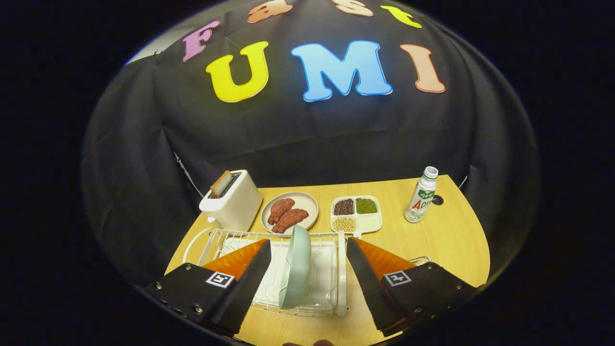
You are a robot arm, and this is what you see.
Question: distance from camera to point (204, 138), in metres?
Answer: approximately 0.614 metres

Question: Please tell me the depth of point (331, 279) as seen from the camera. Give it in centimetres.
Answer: approximately 28.9 centimetres

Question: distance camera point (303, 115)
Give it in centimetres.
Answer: approximately 55.6 centimetres

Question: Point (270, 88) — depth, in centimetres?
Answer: approximately 48.9 centimetres

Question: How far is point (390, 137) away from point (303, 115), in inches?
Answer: approximately 14.5 inches

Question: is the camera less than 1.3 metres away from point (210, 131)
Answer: yes

